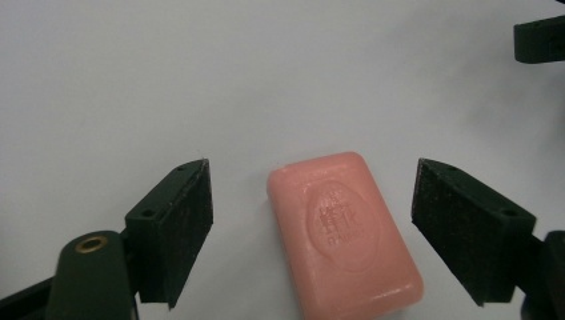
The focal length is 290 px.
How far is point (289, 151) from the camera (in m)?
0.183
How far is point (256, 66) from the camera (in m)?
0.223
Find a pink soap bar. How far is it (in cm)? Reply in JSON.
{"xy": [357, 279], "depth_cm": 12.1}
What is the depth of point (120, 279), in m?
0.054
